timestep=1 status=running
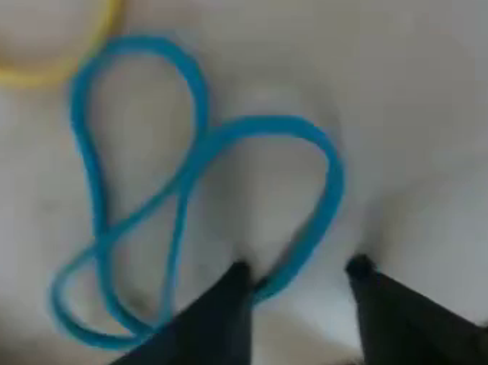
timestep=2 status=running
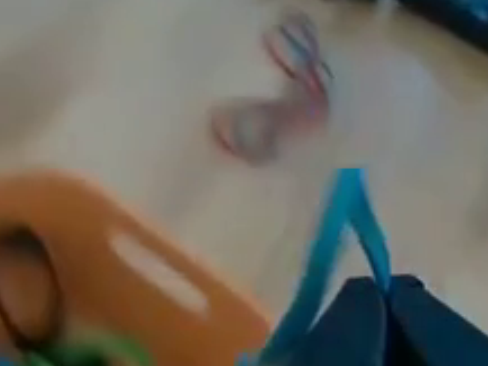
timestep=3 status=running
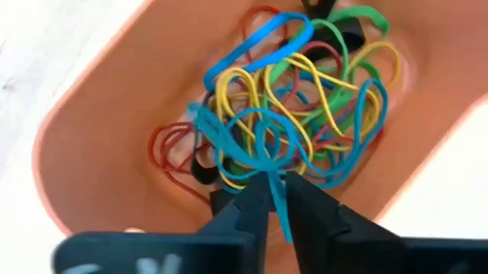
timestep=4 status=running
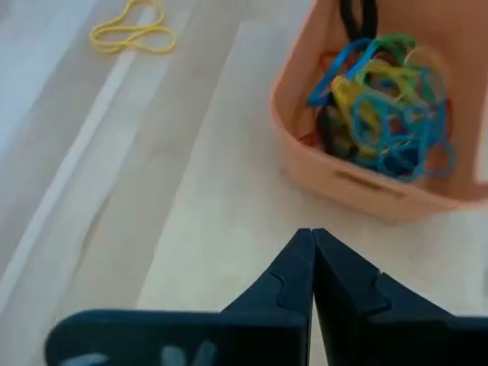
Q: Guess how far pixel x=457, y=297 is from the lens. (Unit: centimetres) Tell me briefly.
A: About 21.8cm from the camera.
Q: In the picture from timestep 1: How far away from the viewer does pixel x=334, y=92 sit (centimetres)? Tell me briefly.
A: About 7.2cm.
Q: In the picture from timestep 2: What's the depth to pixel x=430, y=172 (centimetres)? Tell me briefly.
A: Approximately 45.8cm.
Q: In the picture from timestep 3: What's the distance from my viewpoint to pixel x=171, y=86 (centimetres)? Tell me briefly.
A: Around 14.7cm.
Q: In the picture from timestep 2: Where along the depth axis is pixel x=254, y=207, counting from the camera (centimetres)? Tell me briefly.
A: 40.4cm from the camera.
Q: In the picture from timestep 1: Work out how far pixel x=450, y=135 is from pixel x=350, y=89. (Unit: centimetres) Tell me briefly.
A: 1.8cm or so.
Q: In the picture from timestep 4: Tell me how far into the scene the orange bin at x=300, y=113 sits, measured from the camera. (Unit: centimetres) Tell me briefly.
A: Around 26.7cm.
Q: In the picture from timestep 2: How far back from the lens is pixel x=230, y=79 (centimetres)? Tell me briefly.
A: It's about 45.8cm away.
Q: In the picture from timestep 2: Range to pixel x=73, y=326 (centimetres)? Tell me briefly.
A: 32.0cm from the camera.
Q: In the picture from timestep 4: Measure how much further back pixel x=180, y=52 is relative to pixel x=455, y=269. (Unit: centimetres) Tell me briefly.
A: Approximately 8.0cm.
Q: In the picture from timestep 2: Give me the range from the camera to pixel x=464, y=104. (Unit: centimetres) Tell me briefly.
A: I'd say 50.7cm.
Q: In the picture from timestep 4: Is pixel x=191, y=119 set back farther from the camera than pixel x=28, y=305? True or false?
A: true
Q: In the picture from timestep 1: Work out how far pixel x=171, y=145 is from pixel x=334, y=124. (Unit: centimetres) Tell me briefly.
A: 2.8cm or so.
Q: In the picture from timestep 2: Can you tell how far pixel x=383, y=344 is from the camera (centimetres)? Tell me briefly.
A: Maybe 8.2cm.
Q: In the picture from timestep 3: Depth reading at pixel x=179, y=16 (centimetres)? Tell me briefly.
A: Its depth is about 11.0cm.
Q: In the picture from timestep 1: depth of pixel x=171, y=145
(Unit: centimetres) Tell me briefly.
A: It's about 8.2cm away.
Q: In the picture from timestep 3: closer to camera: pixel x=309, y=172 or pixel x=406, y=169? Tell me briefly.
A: Pixel x=406, y=169 is nearer the lens.
